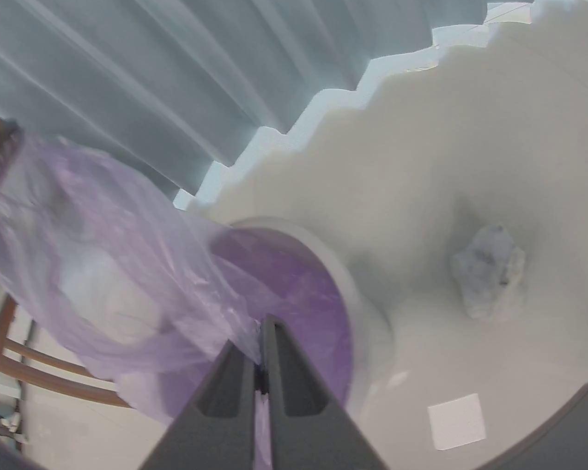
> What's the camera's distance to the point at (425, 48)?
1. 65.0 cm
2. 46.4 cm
2. 46.4 cm
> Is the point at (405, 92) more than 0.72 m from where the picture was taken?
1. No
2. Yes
1. No
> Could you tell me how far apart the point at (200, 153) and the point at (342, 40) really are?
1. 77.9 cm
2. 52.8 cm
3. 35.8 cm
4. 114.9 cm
2. 52.8 cm
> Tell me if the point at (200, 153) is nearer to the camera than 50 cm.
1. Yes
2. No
2. No
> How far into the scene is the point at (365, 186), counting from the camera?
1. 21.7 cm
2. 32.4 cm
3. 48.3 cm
3. 48.3 cm
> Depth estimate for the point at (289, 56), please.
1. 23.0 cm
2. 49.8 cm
2. 49.8 cm
